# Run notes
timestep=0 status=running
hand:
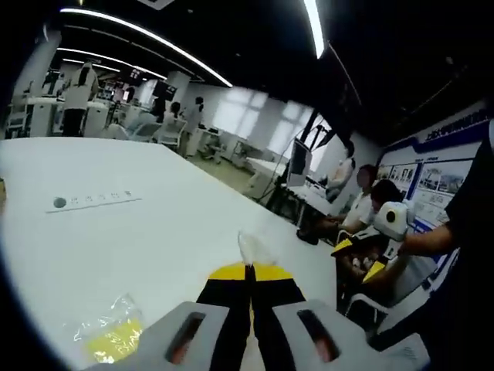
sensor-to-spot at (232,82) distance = 4879 mm.
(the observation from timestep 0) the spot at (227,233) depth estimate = 420 mm.
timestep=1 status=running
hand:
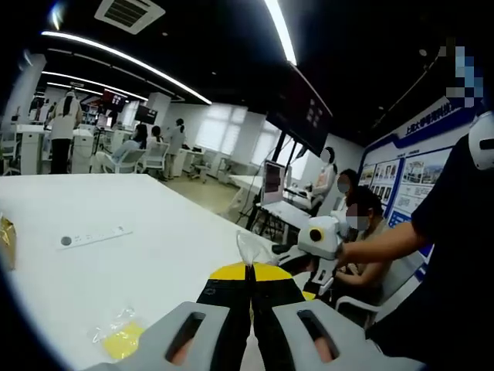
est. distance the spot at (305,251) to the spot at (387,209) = 2380 mm.
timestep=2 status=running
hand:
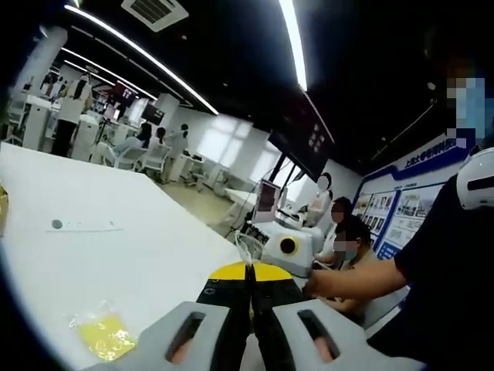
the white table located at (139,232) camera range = 444 mm.
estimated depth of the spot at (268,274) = 86 mm.
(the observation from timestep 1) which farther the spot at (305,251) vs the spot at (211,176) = The spot at (211,176).
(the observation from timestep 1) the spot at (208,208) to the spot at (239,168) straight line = 2231 mm.
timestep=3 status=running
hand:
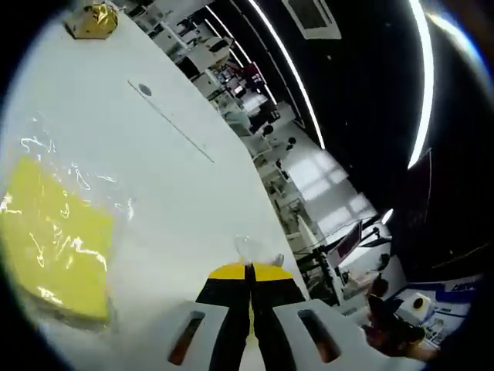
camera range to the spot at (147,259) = 120 mm.
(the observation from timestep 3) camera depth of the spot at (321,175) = 4904 mm.
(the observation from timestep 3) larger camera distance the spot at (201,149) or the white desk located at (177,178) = The spot at (201,149).
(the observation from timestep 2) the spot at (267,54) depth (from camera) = 1984 mm.
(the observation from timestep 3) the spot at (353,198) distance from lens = 4155 mm.
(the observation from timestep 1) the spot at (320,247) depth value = 233 mm.
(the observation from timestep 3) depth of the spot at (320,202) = 4517 mm.
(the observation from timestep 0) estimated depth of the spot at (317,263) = 440 mm.
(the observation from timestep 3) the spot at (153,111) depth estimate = 261 mm.
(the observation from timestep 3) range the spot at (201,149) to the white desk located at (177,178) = 166 mm.
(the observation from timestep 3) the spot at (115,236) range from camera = 102 mm.
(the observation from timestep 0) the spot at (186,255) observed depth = 288 mm.
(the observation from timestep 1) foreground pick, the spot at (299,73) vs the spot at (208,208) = The spot at (299,73).
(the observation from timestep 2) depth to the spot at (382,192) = 2255 mm.
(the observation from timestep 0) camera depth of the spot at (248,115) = 4818 mm.
